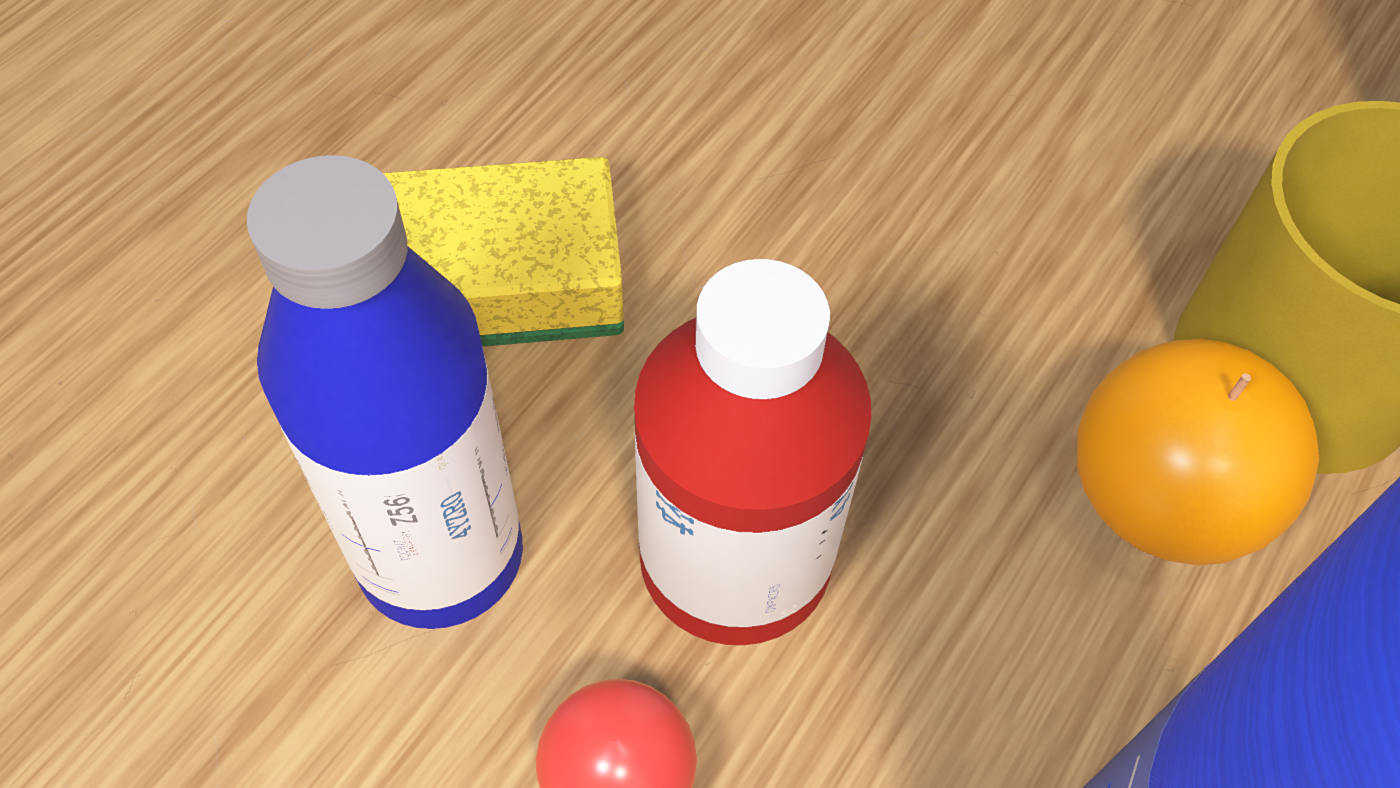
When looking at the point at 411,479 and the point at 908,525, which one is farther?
the point at 908,525

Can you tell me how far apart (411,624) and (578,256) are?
0.128 meters

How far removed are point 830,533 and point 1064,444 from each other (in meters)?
0.120

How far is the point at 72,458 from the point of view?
416 millimetres

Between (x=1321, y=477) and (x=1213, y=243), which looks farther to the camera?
(x=1213, y=243)

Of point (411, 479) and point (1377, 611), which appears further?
point (411, 479)

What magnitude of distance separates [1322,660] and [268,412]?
347 millimetres

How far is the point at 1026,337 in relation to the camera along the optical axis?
1.474ft

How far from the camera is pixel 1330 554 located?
171 mm

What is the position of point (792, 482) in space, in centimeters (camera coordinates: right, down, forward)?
(2.2, 2.1, 31.0)

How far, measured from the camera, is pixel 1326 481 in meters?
0.422

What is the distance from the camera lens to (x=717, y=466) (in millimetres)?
308

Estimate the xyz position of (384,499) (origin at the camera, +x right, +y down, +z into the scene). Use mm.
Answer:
(-77, 26, 317)

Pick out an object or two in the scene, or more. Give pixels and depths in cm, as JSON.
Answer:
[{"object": "ball", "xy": [616, 740], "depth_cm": 32.9}, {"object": "sponge", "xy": [521, 245], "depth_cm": 42.6}]

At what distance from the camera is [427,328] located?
0.944ft

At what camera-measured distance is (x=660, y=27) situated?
0.525 meters

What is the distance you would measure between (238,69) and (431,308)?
0.891 ft

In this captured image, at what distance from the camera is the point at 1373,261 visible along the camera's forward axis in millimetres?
442
